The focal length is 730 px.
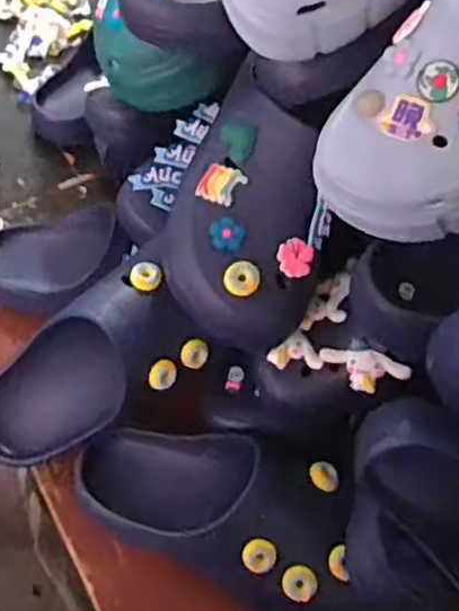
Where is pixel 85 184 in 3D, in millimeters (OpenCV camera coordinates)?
(-164, -138, 815)

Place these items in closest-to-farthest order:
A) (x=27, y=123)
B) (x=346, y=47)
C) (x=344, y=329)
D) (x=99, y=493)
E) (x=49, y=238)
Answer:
1. (x=346, y=47)
2. (x=344, y=329)
3. (x=99, y=493)
4. (x=49, y=238)
5. (x=27, y=123)

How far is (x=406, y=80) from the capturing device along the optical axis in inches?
17.14

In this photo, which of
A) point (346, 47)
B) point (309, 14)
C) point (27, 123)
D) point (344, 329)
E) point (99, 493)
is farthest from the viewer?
point (27, 123)

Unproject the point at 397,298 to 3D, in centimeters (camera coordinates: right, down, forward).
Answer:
(11.4, -0.6, 51.5)

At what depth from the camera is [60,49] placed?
0.934 meters

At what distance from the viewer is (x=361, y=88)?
0.453 m

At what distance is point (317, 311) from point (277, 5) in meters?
0.240

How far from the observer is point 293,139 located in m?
0.519

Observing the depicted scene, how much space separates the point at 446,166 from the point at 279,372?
0.683 ft

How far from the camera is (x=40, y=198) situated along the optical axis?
798mm

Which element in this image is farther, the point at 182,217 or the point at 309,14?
the point at 182,217

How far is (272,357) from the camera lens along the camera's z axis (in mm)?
570

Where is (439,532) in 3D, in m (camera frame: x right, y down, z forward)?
(0.138, 0.149, 0.512)

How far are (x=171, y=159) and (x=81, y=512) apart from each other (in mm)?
313

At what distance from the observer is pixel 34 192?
2.633 feet

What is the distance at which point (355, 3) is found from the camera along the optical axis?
0.441 metres

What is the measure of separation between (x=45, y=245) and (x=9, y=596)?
89.0cm

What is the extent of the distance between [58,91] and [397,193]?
527 millimetres

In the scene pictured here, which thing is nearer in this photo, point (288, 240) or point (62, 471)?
point (288, 240)

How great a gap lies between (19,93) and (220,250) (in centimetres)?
51.5

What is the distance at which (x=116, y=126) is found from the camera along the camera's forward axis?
2.319 feet

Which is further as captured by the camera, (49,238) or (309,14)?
(49,238)
